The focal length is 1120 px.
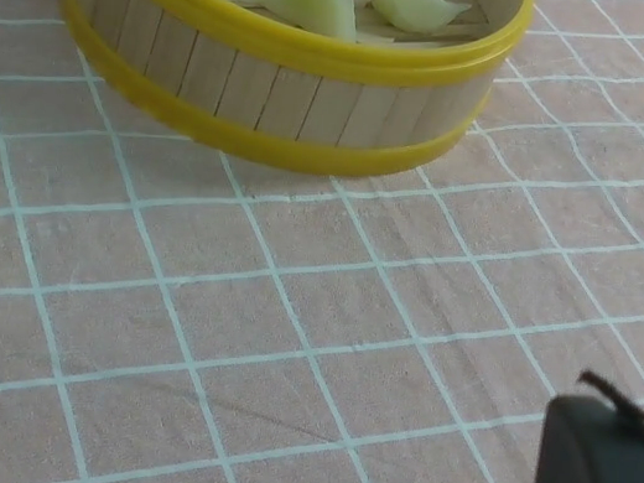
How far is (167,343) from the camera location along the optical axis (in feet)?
1.333

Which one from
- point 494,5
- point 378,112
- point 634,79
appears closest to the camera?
point 378,112

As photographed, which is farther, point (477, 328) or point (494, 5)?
point (494, 5)

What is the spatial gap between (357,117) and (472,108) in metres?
0.079

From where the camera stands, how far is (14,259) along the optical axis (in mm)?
407

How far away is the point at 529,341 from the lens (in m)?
0.481

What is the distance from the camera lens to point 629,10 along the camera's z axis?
750 mm

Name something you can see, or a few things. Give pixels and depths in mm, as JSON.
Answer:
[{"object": "steamer", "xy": [278, 84], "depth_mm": 464}]

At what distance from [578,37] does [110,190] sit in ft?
1.185

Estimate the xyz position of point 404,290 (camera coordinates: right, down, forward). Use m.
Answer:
(0.034, 0.020, 0.475)

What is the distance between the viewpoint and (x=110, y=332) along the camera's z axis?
400mm

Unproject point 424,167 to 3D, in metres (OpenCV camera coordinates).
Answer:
(0.049, -0.036, 0.543)

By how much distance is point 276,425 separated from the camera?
0.398 metres

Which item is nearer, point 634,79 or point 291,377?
point 291,377

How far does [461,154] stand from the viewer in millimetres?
564

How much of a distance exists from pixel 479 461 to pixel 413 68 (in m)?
0.162

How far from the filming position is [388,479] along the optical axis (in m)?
0.401

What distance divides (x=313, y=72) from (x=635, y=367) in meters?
0.187
